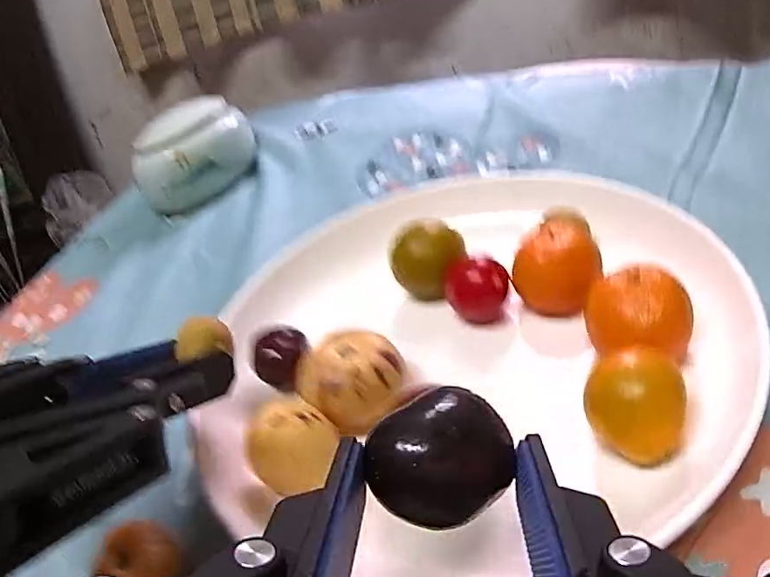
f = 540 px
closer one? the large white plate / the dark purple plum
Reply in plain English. The closer one is the dark purple plum.
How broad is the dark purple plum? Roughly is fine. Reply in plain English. Somewhere near 3 cm.
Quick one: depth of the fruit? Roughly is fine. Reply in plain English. The camera is 20 cm from the fruit.
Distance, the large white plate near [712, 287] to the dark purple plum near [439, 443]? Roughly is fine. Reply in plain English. Best guess: 17 cm.
